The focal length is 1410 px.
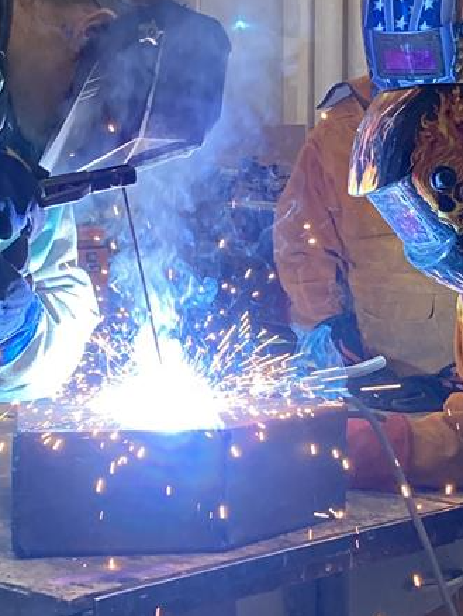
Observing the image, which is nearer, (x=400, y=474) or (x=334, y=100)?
(x=400, y=474)

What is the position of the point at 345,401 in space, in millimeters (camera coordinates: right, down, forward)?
(182, 149, 2260)

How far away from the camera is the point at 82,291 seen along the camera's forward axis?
2.30 meters

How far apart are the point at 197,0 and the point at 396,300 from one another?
2.27m

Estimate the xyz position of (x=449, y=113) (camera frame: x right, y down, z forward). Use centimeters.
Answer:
(33, -29, 210)

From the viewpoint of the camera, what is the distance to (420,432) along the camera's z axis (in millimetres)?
2384

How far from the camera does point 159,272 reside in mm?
4282

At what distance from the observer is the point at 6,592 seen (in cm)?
175

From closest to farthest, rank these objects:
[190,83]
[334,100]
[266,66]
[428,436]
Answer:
[190,83]
[428,436]
[334,100]
[266,66]

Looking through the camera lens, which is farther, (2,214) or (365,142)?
(365,142)

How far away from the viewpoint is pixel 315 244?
3700 millimetres

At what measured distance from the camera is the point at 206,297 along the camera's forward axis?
4.35m

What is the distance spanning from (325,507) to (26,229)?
634 mm

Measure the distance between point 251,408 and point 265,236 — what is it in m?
2.49

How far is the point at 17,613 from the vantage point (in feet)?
5.72

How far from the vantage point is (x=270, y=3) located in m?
5.75

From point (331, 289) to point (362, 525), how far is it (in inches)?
64.1

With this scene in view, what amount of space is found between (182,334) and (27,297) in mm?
1078

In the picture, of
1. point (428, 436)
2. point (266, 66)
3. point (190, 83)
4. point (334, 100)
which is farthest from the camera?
point (266, 66)

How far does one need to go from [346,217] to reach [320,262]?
0.45 ft

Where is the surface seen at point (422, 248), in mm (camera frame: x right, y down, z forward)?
(295, -92, 2180)

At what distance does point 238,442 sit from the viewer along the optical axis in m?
1.92

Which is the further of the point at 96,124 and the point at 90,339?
the point at 90,339
